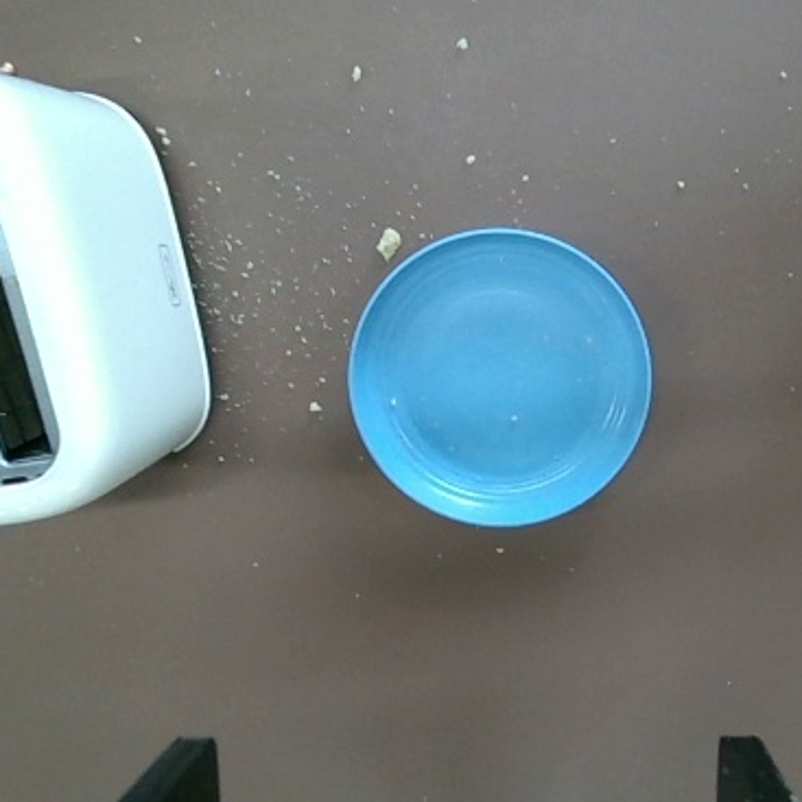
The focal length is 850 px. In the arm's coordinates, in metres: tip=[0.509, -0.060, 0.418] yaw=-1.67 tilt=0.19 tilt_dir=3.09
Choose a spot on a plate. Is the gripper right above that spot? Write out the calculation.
Plate: at (501, 376)
Spot straight below the gripper: (503, 357)
Gap right in the picture ≈ -0.002 m
Gap up in the picture ≈ -0.013 m
Picture right, in the arm's axes = (cos(yaw), sin(yaw)) = (cos(-1.67), sin(-1.67)) = (-0.099, -0.995)
Picture up, in the arm's axes = (-sin(yaw), cos(yaw)) = (0.995, -0.099)
Move = gap right × picture right + gap up × picture up = -0.002 × (-0.099, -0.995) + (-0.013) × (0.995, -0.099) = (-0.013, 0.003) m
Goal = tip + move = (0.509, -0.060) + (-0.013, 0.003) = (0.496, -0.057) m
Length of the move = √((-0.013)² + 0.003²) = 0.013 m
Lined up (within 0.02 m)? 0.013 < 0.02, so yes
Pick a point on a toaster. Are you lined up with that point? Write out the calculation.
Toaster: at (20, 191)
Spot straight below the gripper: (503, 357)
Gap right in the picture ≈ -0.219 m
Gap up in the picture ≈ 0.112 m
Picture right, in the arm's axes = (cos(yaw), sin(yaw)) = (cos(-1.67), sin(-1.67)) = (-0.099, -0.995)
Picture up, in the arm's axes = (-sin(yaw), cos(yaw)) = (0.995, -0.099)
Move = gap right × picture right + gap up × picture up = -0.219 × (-0.099, -0.995) + 0.112 × (0.995, -0.099) = (0.133, 0.207) m
Goal = tip + move = (0.509, -0.060) + (0.133, 0.207) = (0.642, 0.147) m
Length of the move = √(0.133² + 0.207²) = 0.246 m
Lined up (within 0.02 m)? 0.246 ≥ 0.02, so no
